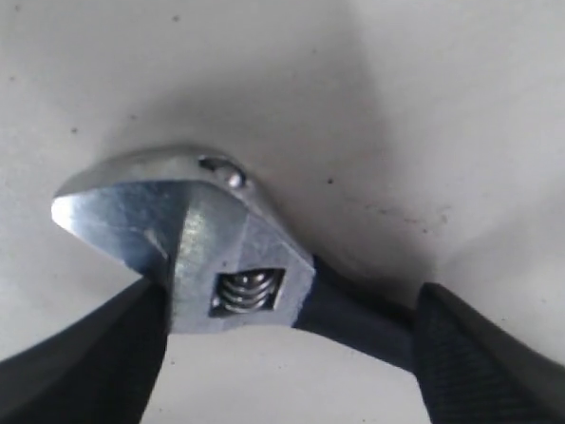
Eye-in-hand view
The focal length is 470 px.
I need to know if the point at (x=390, y=417) is closer than 30 cm to the camera. Return a boolean.

true

how far away is the point at (x=247, y=108) from the camera in this shot

It's 9.2 cm away.

Work out whether the point at (x=435, y=258) or the point at (x=276, y=162) is the more distant one.

That would be the point at (x=435, y=258).

As seen in the photo, which lies farther from the camera: the point at (x=188, y=45) or the point at (x=465, y=242)?

Looks like the point at (x=465, y=242).

Work out how far the point at (x=17, y=95) is from the camera's viewpoint.

Estimated at 8.8 cm.

Tell me the distance between the point at (x=435, y=258) and the point at (x=390, y=417).

approx 8.8 cm

Kindly provide the distance between the point at (x=17, y=95) and the point at (x=247, y=108).

Somewhere around 4.3 cm.

